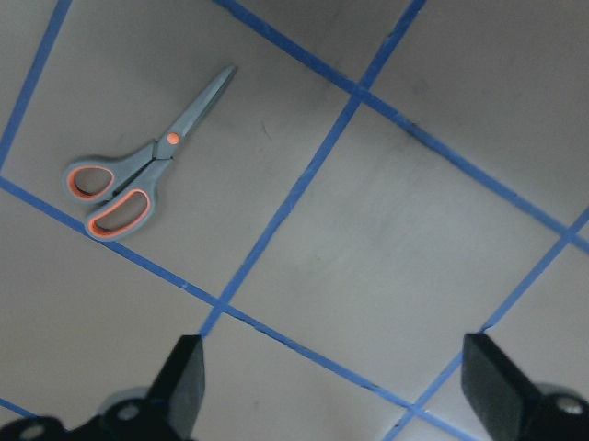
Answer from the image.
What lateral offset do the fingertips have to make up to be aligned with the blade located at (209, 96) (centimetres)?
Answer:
left: 8.5
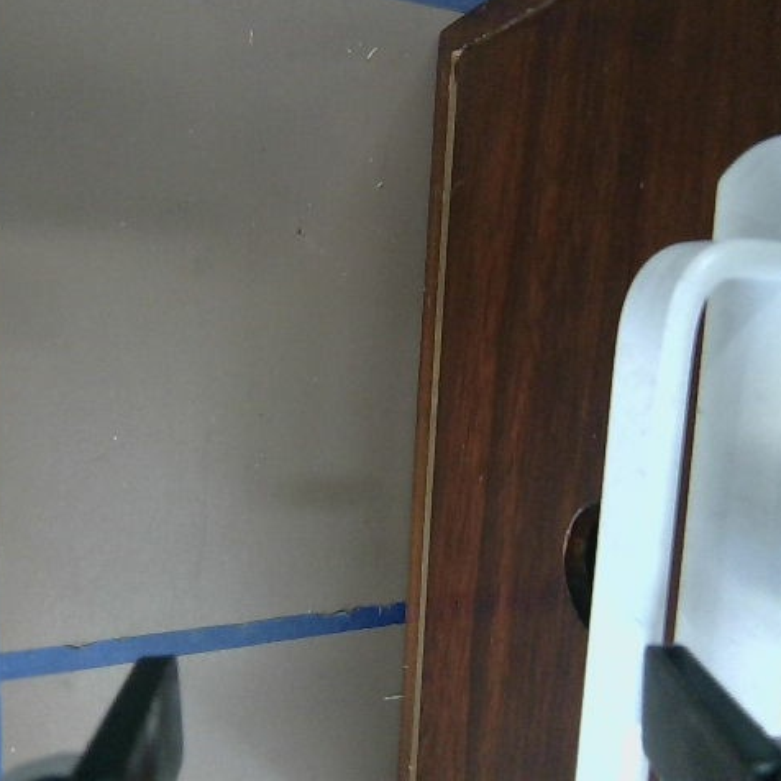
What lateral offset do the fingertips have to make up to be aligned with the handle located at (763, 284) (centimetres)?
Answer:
right: 6.9
